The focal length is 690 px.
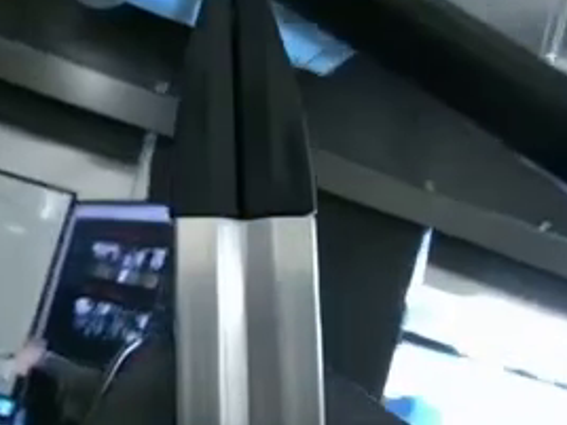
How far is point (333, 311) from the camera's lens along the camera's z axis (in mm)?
3631

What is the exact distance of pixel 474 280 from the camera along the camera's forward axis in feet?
12.773

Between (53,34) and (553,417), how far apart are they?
10.782 feet

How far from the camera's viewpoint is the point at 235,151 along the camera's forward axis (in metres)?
0.083

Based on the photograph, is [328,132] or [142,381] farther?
[328,132]

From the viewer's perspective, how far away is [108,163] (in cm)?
335.4

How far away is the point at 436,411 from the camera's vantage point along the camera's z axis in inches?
147.43

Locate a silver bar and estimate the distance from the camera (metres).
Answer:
[235, 358], 0.075 metres

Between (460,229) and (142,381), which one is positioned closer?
(142,381)

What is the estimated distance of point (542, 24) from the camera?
3.272 m

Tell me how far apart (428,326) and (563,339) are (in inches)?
29.92

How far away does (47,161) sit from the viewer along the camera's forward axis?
127.99 inches

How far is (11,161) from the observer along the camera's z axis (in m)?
3.187

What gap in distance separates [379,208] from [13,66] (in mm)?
2026

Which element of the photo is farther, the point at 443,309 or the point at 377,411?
the point at 443,309

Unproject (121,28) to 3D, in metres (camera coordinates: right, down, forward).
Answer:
(-0.825, -0.931, 3.443)

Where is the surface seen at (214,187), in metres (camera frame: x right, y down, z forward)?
(-0.008, -0.003, 0.080)
